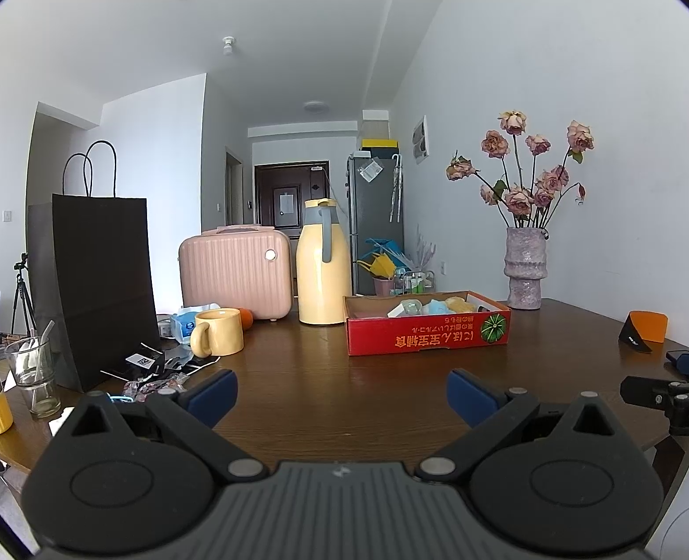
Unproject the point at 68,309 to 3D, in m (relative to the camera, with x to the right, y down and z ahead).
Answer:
(-0.434, 0.042, 0.382)

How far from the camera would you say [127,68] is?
2.111 metres

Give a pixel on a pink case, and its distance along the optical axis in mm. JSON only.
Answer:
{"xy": [235, 273], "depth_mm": 813}

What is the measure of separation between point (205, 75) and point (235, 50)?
52.2 cm

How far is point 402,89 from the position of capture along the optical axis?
2.994 m

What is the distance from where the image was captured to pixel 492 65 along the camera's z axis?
120.0 cm

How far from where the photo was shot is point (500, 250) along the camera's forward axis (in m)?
1.421

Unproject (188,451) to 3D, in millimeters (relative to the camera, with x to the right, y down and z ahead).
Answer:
(-37, 40, 64)

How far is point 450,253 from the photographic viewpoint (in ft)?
6.923

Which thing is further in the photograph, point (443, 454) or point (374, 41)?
point (374, 41)

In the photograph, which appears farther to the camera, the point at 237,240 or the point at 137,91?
the point at 137,91

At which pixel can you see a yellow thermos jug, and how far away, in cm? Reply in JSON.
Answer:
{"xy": [324, 265], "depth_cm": 78.3}

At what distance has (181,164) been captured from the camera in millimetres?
2733

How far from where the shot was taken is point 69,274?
38.7 cm

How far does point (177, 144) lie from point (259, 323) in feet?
8.978

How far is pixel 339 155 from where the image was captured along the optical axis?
4921mm

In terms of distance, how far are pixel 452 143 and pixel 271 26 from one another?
1733 millimetres

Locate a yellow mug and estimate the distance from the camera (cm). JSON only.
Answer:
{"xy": [219, 331], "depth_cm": 59.0}

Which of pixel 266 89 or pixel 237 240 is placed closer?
pixel 237 240

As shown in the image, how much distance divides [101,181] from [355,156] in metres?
2.768
